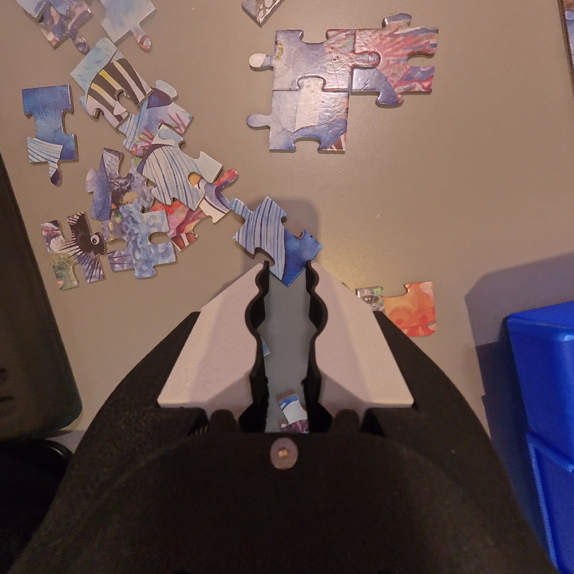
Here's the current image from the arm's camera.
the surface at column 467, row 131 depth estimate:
141 mm.
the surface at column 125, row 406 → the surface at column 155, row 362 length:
14 mm.
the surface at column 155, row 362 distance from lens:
73 mm.
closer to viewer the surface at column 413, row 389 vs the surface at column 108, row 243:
The surface at column 413, row 389.
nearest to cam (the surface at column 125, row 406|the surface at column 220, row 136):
The surface at column 125, row 406.
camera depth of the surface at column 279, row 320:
160 mm.
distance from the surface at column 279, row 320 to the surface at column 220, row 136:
125 mm.
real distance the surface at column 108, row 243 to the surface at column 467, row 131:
238 mm.
